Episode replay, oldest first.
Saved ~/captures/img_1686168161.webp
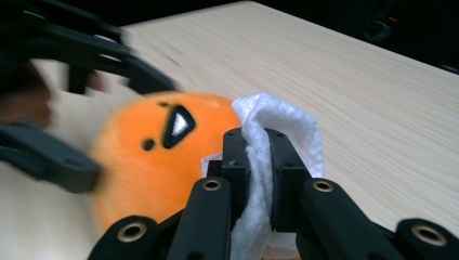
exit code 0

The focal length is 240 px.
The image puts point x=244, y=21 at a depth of 519 mm.
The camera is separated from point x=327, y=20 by 1438 mm.
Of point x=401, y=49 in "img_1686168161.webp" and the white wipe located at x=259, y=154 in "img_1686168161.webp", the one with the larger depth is point x=401, y=49 in "img_1686168161.webp".
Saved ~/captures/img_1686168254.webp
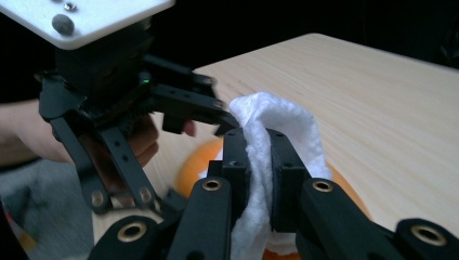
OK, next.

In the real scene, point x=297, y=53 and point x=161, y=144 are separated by 381 mm, point to point.
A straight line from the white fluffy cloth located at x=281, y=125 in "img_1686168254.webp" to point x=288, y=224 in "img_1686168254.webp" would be 54 mm long.
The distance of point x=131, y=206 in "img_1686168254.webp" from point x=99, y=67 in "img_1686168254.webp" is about 76 mm.
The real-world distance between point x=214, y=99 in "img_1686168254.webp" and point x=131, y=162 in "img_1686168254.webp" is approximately 72 mm.
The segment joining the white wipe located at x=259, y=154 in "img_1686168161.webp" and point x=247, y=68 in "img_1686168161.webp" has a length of 295 mm.
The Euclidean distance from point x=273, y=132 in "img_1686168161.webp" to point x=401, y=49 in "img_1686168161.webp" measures 1906 mm.
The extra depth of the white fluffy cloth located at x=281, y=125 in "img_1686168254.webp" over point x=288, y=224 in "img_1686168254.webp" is 42 mm.
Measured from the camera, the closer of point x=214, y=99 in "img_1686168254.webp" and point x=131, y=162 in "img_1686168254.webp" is point x=131, y=162 in "img_1686168254.webp".
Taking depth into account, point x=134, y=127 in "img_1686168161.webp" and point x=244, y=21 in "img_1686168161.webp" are 476 mm apart.
